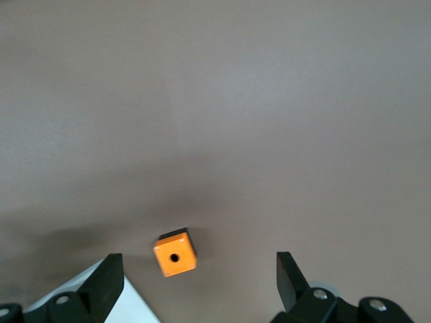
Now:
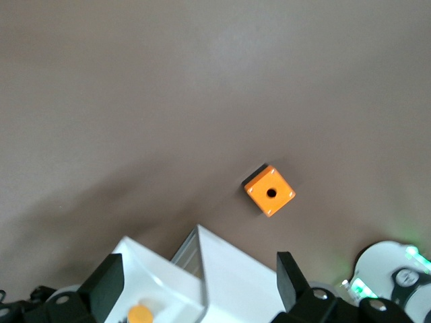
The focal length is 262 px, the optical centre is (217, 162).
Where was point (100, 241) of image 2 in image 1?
[21, 235]
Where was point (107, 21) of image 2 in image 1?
[94, 62]
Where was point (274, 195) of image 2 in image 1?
[176, 260]
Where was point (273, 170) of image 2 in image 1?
[184, 239]
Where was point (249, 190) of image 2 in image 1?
[156, 248]
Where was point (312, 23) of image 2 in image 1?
[268, 128]
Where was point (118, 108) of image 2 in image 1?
[78, 133]
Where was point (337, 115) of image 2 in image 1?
[264, 212]
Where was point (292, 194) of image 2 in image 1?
[193, 265]
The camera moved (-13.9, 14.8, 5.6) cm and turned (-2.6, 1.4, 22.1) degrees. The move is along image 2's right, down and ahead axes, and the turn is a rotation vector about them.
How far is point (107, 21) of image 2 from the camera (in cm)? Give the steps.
Match in image 1: (94, 62)
Lens distortion: small
Corrected for the turn = (94, 62) rotated by (2.6, -1.4, -22.1) degrees = (53, 104)
Shift in y = 104 - 21 = 83 px
Pixels from centre = 104 - 162 = -58 px
Depth = (focal length * move down - pixels from centre * move ahead) / shift = (262 * 14.8 - (-58) * 5.6) / 83 = (3877.6 - (-324.8)) / 83 = 4202.4 / 83 = 50.6 cm
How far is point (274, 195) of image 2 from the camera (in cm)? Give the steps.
Match in image 1: (176, 260)
Lens distortion: small
Corrected for the turn = (176, 260) rotated by (2.6, -1.4, -22.1) degrees = (207, 256)
Shift in x = 207 - 274 = -67 px
Pixels from centre = 207 - 217 = -10 px
Depth = (focal length * move right - pixels from centre * move ahead) / shift = (262 * (-13.9) - (-10) * 5.6) / (-67) = (-3641.8 - (-56)) / (-67) = -3585.8 / (-67) = 53.5 cm
